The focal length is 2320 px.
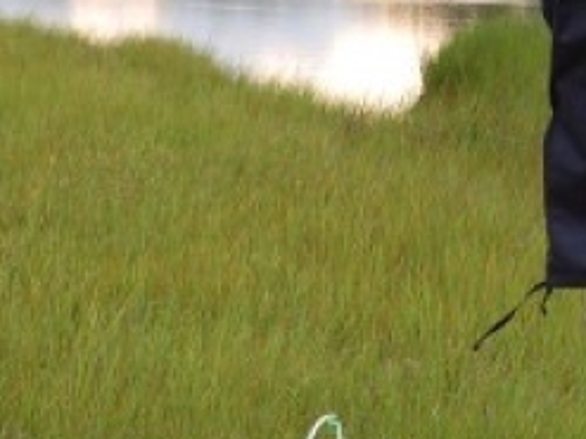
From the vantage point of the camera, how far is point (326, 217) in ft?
25.7

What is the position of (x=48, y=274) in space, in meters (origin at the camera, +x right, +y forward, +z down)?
(-0.66, 6.26, 0.15)

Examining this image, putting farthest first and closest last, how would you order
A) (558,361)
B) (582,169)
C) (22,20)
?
1. (22,20)
2. (558,361)
3. (582,169)

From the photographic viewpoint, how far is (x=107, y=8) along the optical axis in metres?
25.8

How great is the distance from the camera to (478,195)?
30.7 ft

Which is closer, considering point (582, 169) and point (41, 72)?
point (582, 169)

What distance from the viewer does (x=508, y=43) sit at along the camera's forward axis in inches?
582

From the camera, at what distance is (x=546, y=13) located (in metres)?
3.19

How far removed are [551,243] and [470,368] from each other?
2101mm

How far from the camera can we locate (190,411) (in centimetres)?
466

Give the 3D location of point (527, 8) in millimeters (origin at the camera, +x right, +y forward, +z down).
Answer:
(2923, 28747, -2628)

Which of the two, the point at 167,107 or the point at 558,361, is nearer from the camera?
the point at 558,361

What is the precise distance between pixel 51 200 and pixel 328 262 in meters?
1.33

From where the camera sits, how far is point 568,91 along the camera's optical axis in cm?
318

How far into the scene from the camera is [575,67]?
317 cm

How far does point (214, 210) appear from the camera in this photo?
7.91m

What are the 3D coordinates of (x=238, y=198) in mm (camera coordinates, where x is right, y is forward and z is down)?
(-196, 8347, -77)

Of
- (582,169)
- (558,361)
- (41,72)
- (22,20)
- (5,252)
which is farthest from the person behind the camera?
(22,20)

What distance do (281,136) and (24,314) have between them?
5.24 metres

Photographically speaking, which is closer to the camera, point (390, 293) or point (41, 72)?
point (390, 293)

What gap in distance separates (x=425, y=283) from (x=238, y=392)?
1791mm

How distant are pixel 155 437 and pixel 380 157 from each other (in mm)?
6232

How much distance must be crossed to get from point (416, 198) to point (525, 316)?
107 inches
